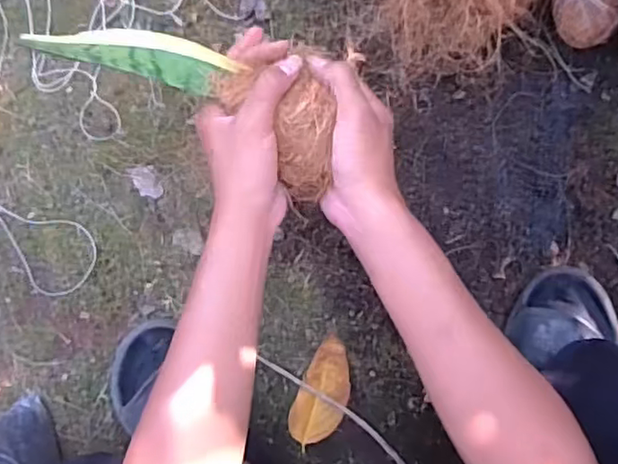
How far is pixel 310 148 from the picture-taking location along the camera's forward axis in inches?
16.73

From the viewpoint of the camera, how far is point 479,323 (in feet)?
1.289

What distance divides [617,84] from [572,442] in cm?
40.1

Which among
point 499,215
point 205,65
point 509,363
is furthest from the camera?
point 499,215

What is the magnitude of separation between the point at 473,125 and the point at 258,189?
0.285 m

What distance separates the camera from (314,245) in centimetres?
64.4

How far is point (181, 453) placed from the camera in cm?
36.7

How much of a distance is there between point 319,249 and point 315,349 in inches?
4.18

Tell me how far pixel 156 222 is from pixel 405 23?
318 millimetres

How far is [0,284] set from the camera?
0.670 metres

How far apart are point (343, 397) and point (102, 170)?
0.348 m

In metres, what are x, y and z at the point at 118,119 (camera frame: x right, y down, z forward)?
(-0.197, -0.114, 0.662)

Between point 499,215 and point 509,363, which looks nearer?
point 509,363

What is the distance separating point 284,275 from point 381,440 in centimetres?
20.4

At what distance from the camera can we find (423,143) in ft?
2.008

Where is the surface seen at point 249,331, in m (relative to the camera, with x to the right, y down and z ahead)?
(-0.039, 0.069, 0.414)

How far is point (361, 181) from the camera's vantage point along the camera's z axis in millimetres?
417

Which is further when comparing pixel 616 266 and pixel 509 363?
pixel 616 266

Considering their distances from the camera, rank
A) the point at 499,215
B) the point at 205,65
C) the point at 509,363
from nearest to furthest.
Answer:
the point at 509,363 → the point at 205,65 → the point at 499,215

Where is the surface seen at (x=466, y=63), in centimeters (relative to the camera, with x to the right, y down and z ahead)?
(15.1, -15.7, 58.8)

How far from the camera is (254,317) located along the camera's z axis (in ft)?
1.372

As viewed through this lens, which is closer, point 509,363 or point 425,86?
point 509,363

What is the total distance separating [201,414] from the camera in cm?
37.7
